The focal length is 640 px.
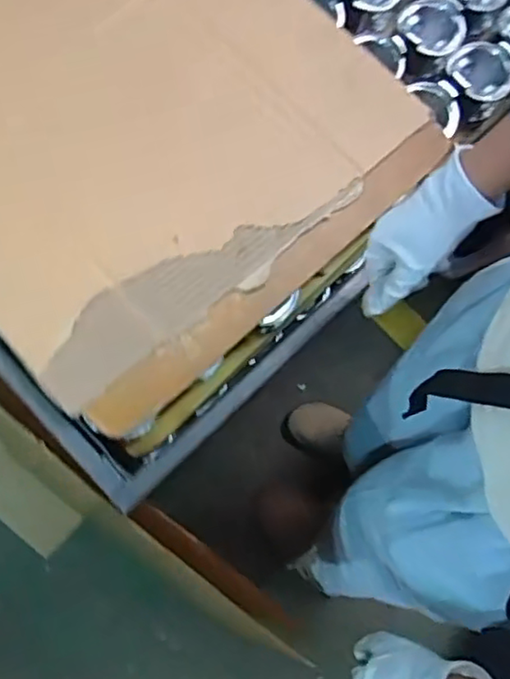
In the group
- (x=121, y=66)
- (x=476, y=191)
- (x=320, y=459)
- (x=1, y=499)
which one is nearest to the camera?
(x=476, y=191)

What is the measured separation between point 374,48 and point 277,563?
93.6cm

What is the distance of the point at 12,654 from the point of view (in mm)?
1213

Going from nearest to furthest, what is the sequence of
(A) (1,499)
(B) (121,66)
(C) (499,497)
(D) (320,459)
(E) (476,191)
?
(C) (499,497), (E) (476,191), (B) (121,66), (A) (1,499), (D) (320,459)

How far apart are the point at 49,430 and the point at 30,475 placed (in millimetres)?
637

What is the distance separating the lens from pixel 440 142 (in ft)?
2.61

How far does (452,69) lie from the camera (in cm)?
83.9

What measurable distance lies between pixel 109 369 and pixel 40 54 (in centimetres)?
40.2

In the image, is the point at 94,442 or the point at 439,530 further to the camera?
the point at 94,442

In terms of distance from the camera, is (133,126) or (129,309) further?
(133,126)

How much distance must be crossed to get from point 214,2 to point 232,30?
1.59 inches

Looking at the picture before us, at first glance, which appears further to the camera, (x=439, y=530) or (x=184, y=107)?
(x=184, y=107)

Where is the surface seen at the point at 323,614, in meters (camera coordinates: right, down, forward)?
(0.127, 0.526, 1.239)

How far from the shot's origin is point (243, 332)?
67.1 cm

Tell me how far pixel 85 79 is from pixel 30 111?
0.257 feet

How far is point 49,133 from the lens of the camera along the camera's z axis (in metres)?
0.79

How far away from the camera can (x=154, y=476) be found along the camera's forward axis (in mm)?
629

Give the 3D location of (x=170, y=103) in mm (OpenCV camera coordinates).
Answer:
(-110, -302, 813)

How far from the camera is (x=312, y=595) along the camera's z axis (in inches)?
49.10

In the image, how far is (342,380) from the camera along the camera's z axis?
1.38 m

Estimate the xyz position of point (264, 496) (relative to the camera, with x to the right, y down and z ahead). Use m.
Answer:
(0.017, 0.325, 1.333)

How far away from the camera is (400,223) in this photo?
1.806ft

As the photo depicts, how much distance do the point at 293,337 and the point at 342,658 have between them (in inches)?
31.63
